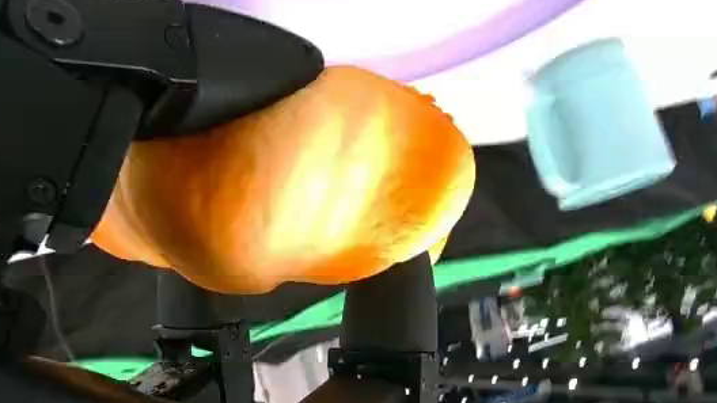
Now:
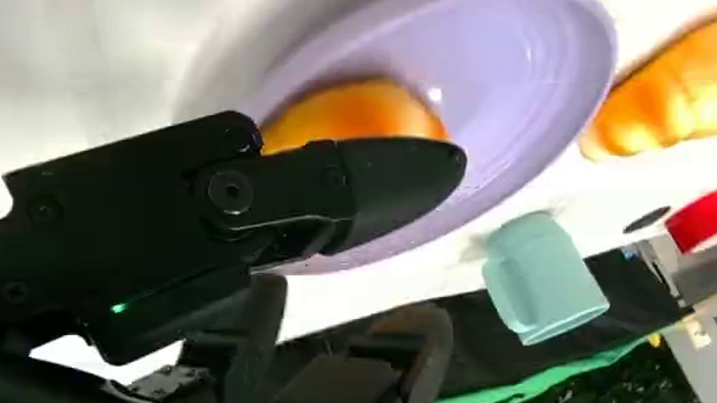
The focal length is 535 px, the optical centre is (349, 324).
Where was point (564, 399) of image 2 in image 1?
[598, 266]
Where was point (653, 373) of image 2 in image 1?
[698, 247]
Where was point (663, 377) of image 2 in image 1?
[707, 252]
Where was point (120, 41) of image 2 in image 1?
out of view
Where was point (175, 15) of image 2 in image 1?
out of view
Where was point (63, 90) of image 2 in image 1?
out of view
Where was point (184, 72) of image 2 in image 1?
out of view
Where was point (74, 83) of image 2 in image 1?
out of view
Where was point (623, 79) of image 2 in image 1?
out of view
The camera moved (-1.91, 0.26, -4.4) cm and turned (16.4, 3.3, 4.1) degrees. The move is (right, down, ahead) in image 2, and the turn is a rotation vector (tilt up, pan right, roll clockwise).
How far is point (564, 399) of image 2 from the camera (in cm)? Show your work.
Match in image 1: (598, 266)
Lens distortion: small
With the camera's turn undone = (598, 266) rotated by (-16.4, -3.3, -4.1) degrees = (563, 403)
Parallax in y = 403 - 399 = 4 px, too small to triangulate
Depth by eye: about 370.5 cm
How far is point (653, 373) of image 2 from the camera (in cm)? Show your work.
Match in image 1: (698, 247)
Lens distortion: small
With the camera's turn undone = (698, 247) rotated by (-16.4, -3.3, -4.1) degrees = (653, 378)
Parallax in y = 378 - 373 = 5 px, too small to triangulate
Depth by eye: about 344.8 cm
